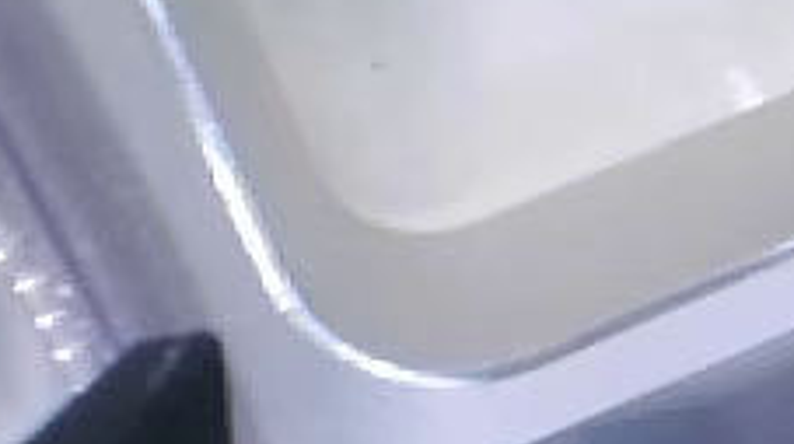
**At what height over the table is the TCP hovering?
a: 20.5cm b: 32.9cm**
b

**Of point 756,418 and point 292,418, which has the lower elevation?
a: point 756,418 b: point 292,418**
a

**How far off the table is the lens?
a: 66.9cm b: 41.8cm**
b

